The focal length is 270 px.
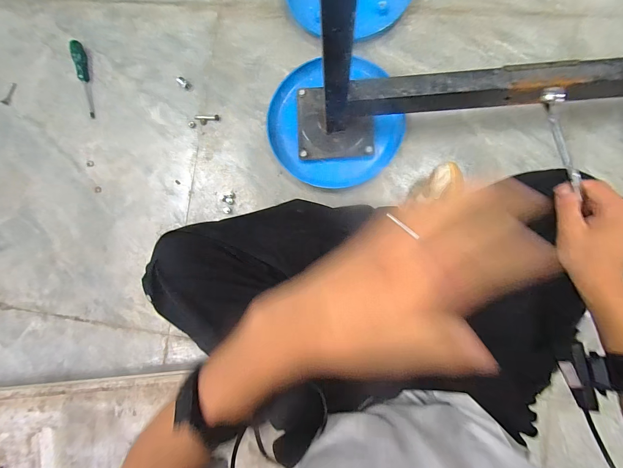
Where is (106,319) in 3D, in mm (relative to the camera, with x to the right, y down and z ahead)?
(-489, 203, 643)

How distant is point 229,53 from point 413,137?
0.484 metres

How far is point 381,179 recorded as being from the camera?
22.93 inches

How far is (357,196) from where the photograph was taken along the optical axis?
22.88 inches

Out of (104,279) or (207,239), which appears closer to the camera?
(207,239)

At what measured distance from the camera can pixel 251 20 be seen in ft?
2.142

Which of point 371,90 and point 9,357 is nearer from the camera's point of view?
point 371,90

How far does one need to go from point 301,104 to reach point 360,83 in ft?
0.535

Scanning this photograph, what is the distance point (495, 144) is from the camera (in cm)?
56.9

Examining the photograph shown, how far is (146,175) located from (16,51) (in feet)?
1.797

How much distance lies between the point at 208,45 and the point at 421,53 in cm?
50.5

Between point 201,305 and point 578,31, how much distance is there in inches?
36.44

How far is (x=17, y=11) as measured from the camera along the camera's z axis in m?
0.725

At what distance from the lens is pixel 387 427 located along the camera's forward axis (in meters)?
0.315

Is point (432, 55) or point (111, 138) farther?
point (111, 138)

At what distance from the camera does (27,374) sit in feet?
2.093

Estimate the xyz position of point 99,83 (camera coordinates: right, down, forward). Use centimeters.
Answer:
(-54.0, -38.3, 68.6)

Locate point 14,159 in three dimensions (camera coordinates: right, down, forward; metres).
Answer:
(-0.781, -0.195, 0.709)

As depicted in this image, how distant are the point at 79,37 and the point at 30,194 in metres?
0.424

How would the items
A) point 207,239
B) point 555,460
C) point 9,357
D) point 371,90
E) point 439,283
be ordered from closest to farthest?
point 439,283, point 207,239, point 371,90, point 555,460, point 9,357

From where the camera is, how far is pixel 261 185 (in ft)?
2.038

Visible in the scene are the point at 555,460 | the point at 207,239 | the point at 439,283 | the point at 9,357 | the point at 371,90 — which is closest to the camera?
the point at 439,283

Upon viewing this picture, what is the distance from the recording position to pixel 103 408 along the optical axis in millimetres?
609
